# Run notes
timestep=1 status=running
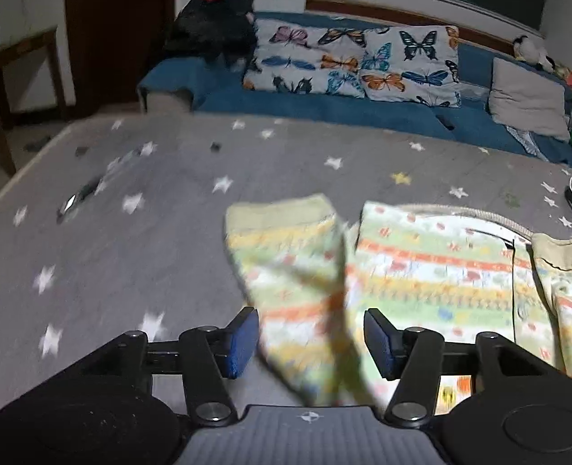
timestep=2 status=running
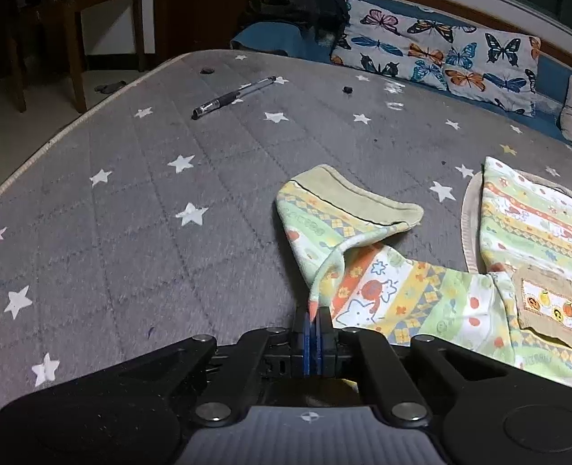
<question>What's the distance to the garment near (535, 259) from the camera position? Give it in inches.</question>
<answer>9.2 inches</answer>
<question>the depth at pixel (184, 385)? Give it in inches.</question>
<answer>2.9 inches</answer>
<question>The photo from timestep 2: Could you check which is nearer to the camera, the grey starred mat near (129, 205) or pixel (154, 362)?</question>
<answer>pixel (154, 362)</answer>
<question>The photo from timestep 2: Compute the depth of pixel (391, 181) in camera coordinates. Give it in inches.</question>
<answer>11.4 inches</answer>
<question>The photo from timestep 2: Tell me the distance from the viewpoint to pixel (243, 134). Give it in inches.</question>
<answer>12.9 inches</answer>
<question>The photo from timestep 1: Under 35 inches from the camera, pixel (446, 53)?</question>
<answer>no</answer>
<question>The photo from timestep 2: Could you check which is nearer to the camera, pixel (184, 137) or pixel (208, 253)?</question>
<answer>pixel (208, 253)</answer>
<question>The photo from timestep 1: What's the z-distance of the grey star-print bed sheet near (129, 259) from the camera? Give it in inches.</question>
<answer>10.8 inches</answer>
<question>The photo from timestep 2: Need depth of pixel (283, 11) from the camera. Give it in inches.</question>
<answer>47.2 inches</answer>
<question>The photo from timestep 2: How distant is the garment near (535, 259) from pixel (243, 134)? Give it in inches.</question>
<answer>11.9 inches</answer>
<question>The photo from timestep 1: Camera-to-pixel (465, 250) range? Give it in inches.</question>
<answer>11.9 inches</answer>
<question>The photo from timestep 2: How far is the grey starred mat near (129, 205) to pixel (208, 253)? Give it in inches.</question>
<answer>3.4 inches</answer>
